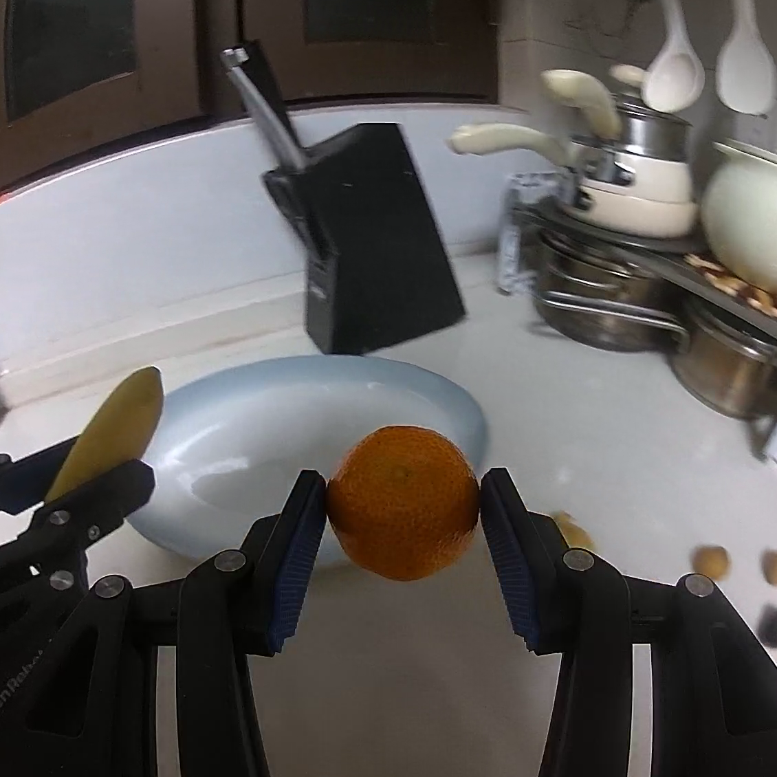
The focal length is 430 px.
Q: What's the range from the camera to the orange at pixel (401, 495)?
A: I'd say 0.108 m.
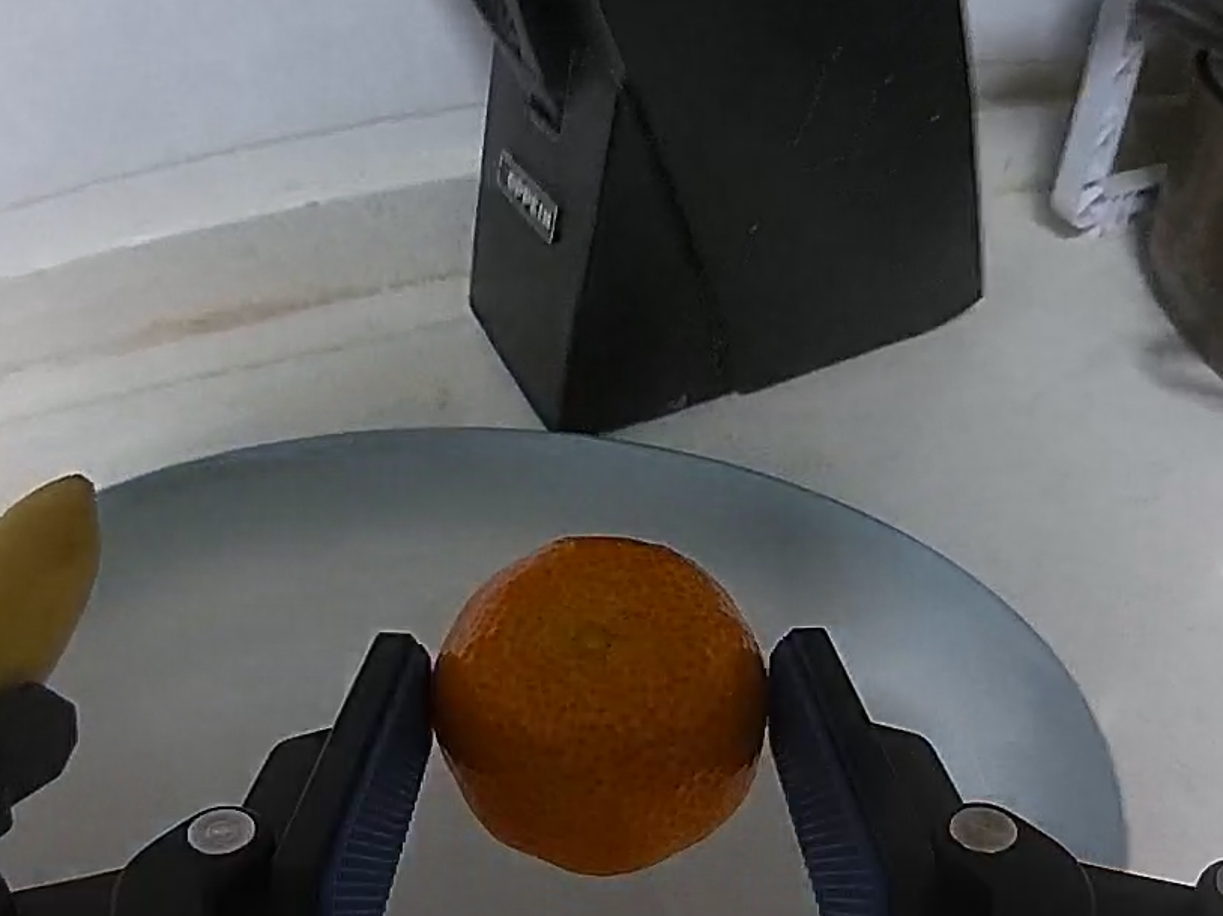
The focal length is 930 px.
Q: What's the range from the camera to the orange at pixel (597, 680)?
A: I'd say 0.110 m.
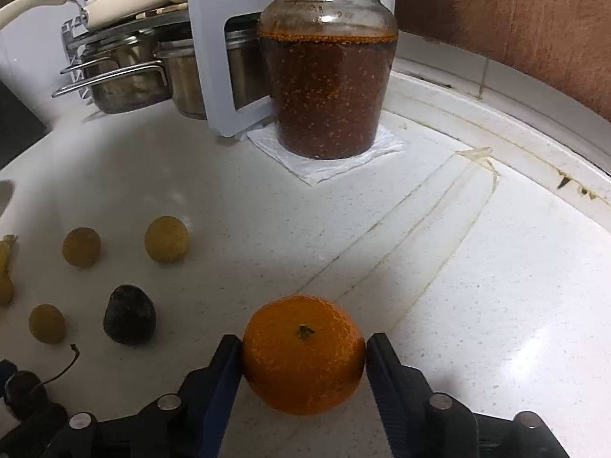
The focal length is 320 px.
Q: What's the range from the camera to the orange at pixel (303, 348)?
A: I'd say 0.102 m.
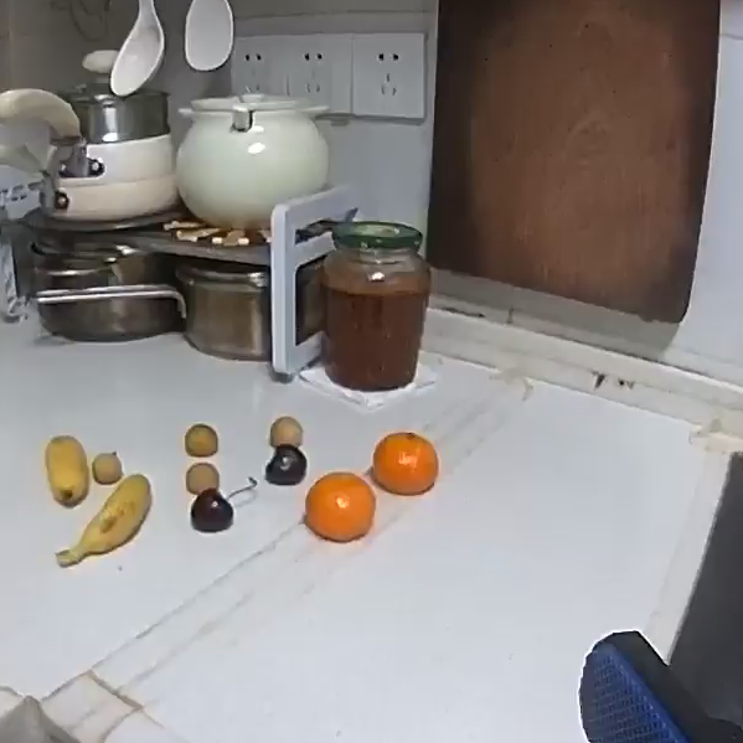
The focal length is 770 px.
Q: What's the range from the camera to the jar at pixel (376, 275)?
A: I'd say 0.668 m.
